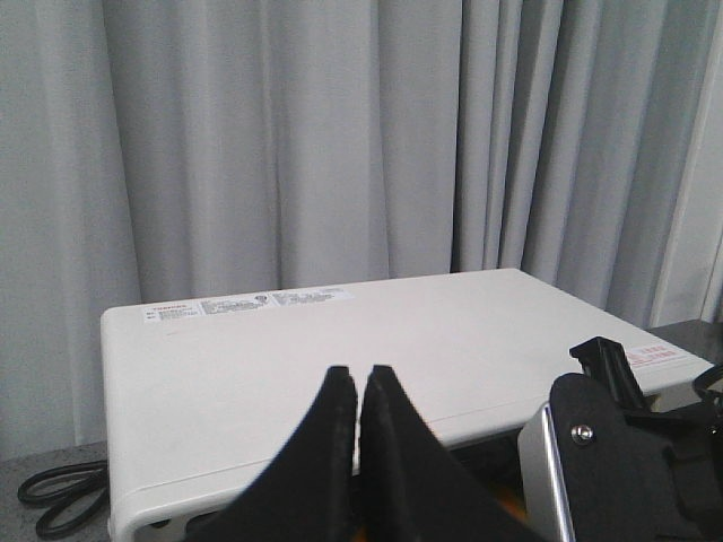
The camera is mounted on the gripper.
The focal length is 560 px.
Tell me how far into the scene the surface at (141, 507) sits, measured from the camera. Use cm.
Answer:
21.0
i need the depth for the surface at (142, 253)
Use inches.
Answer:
21.4
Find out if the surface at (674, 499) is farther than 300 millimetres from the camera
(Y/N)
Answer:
N
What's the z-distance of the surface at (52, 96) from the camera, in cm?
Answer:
44.3
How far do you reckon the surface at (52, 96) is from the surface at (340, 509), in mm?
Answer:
473
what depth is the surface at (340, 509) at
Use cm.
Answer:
6.5
